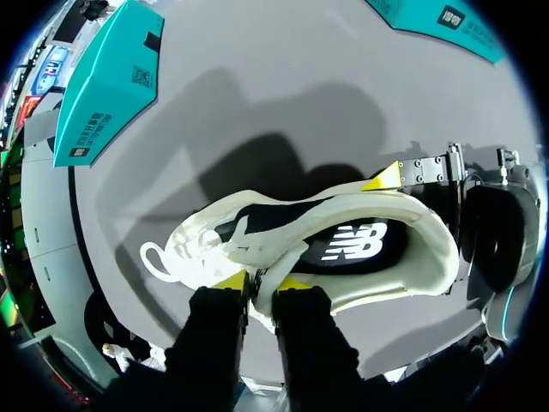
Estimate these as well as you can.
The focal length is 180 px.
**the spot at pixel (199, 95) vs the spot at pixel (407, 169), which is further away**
spot at pixel (199, 95)

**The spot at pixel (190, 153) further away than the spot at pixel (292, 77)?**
yes

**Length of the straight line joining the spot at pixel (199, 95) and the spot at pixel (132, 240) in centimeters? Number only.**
30.7

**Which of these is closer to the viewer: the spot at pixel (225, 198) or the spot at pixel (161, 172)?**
spot at pixel (225, 198)

